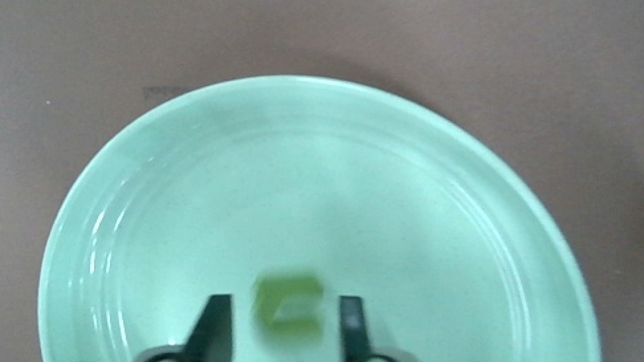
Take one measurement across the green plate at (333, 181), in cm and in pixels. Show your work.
Real span: about 18.4 cm
Opposite edges: (40, 290), (567, 246)
Apparent span = sqrt((567 - 40)^2 + (290 - 246)^2) = 529 px
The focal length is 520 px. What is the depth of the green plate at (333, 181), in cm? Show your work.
Depth = focal length * real span / apparent span = 520 * 18.4 / 529 = 18.1 cm
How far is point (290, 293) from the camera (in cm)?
19.4
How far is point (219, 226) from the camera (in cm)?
19.6
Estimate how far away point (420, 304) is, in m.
0.185
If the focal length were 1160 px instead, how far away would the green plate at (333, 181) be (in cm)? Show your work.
Depth = focal length * real span / apparent span = 1160 * 18.4 / 529 = 40.3 cm
